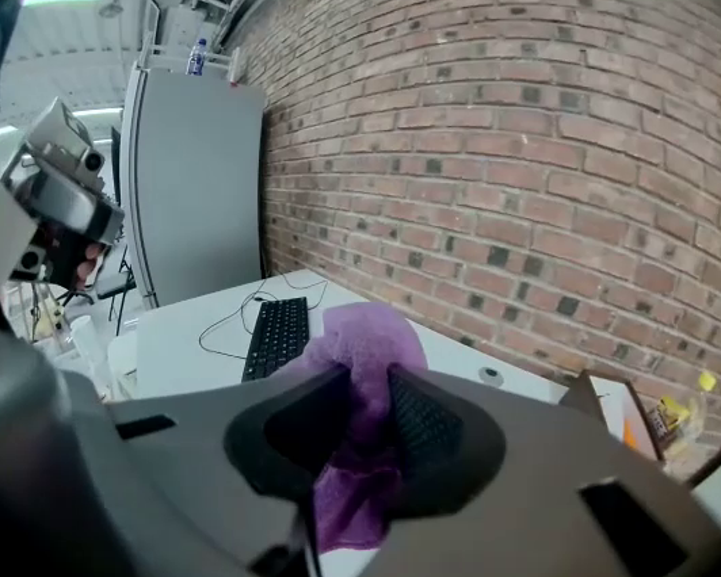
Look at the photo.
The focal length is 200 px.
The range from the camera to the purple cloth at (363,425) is 11 centimetres.
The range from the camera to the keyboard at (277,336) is 43 centimetres.
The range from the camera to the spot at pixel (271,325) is 46 centimetres.
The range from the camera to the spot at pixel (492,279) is 41 centimetres.
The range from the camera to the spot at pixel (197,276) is 75 centimetres.
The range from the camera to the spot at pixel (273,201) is 89 centimetres.
